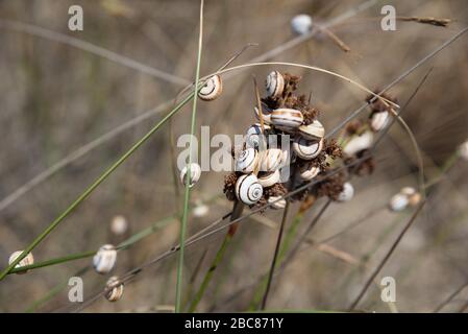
What is the distance between the camera and the snail at pixel (287, 119)? [centimeters] No need to be exact. Just the number.
38
